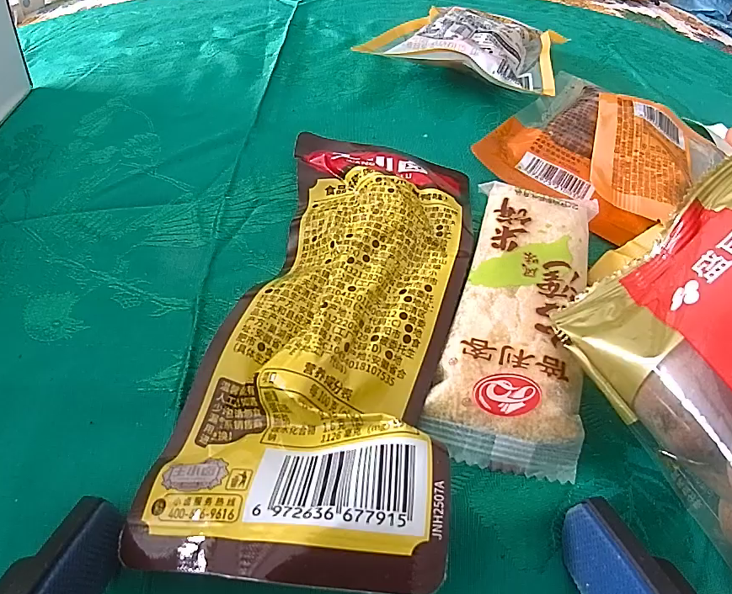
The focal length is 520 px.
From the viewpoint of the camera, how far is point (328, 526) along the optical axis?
8.9 centimetres

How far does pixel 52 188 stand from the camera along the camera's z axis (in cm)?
19.1

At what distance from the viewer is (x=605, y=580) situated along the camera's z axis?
0.084 meters

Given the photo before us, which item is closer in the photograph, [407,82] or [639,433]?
[639,433]

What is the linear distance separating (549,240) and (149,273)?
125mm

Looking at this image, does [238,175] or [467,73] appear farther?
[467,73]

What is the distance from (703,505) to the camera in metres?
0.096

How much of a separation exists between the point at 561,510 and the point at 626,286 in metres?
0.057

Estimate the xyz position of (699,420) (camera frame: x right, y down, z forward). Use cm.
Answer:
(7.1, 2.4, 9.2)

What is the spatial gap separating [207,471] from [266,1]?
0.384m

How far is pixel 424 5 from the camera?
363mm

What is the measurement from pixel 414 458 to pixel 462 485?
23 mm

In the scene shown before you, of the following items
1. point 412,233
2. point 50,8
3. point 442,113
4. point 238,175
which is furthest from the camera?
point 50,8

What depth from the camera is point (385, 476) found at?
0.318 feet

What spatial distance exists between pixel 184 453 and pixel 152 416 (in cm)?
2.2

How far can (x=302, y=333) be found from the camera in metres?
0.126

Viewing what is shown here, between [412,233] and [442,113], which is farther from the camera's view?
[442,113]

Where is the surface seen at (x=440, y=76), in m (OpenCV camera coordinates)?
(0.041, -0.119, 0.262)

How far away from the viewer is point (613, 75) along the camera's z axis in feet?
0.981

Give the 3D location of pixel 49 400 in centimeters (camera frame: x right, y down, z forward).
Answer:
(-8.8, 2.7, 12.4)

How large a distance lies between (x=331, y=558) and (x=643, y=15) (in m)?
0.987

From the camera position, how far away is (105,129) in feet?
0.734

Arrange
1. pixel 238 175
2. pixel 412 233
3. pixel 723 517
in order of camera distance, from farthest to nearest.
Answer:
1. pixel 238 175
2. pixel 412 233
3. pixel 723 517
